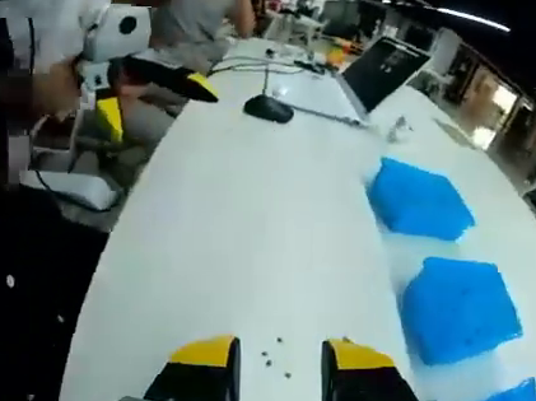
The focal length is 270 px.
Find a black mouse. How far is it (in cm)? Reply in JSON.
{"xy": [261, 106], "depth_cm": 49.4}
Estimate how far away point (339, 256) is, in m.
0.310
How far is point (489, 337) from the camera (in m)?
0.228
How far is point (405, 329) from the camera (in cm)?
25.9
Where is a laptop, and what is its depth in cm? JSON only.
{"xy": [348, 96], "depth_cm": 71.6}
